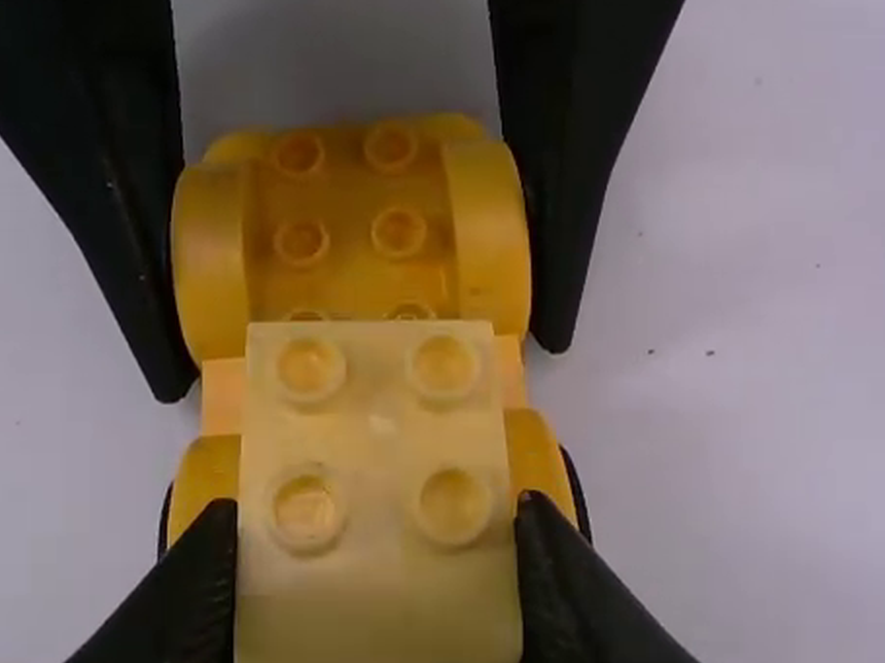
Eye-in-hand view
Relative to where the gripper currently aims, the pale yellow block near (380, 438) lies 0.0 cm right and 1.3 cm up.
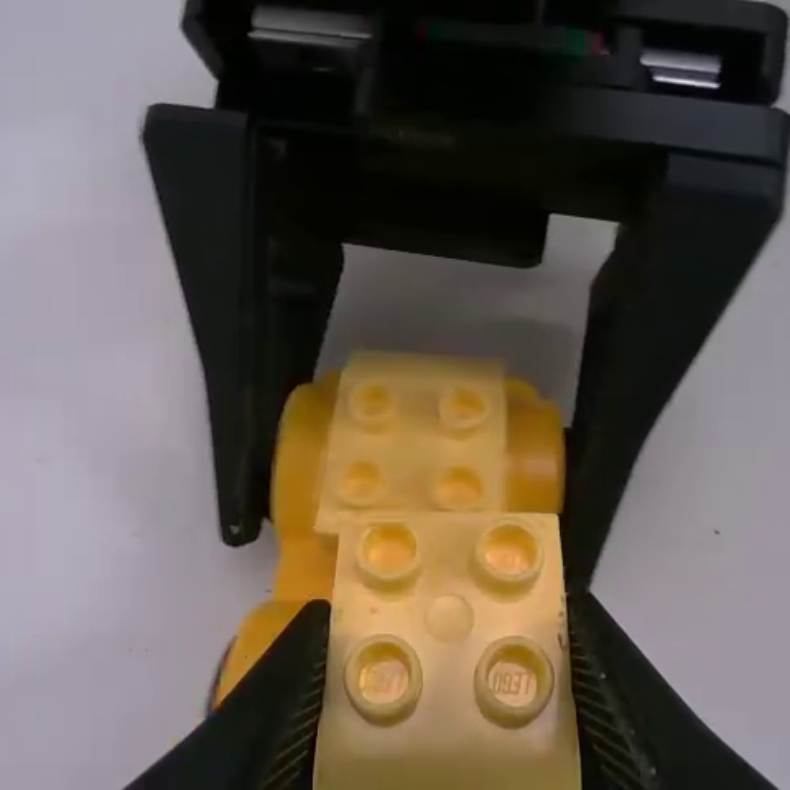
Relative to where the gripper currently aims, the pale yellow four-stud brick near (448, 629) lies 0.0 cm left and 0.6 cm up.
